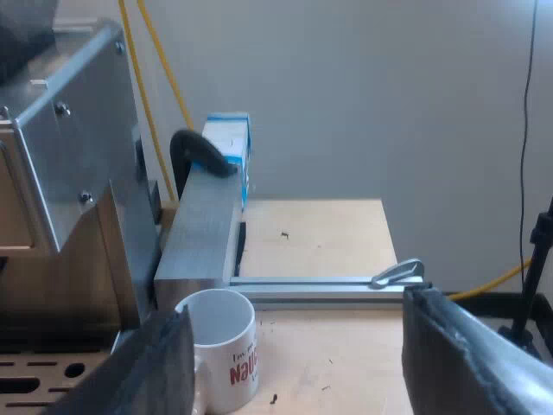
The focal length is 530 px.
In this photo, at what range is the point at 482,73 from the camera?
51.29 inches

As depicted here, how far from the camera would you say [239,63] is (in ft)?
4.251

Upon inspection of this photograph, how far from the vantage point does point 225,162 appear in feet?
2.553

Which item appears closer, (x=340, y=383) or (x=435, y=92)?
(x=340, y=383)

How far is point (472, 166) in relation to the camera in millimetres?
1440

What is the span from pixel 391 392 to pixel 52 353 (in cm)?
34.2

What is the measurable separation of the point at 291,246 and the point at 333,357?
0.688 ft

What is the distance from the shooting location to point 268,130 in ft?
4.576

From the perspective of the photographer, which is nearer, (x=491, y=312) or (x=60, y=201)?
(x=60, y=201)

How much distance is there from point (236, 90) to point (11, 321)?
90.6 cm

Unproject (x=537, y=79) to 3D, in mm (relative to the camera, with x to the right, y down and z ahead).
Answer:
(619, -337, 1305)

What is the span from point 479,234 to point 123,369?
158.7cm

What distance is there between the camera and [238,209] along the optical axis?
76.0cm

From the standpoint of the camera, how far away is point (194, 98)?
1.347 metres

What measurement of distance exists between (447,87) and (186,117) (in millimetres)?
651

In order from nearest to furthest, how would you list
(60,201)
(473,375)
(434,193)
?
(473,375), (60,201), (434,193)

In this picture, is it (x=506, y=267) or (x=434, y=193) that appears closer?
(x=434, y=193)

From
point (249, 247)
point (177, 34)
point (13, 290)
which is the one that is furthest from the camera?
point (177, 34)

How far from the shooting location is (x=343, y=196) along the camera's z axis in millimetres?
1504

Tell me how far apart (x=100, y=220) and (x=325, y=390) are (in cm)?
28.2

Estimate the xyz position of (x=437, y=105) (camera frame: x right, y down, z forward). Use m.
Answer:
(0.390, -0.283, 1.350)

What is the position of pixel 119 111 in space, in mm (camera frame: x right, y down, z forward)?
(-156, -100, 503)

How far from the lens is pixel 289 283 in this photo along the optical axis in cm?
64.7
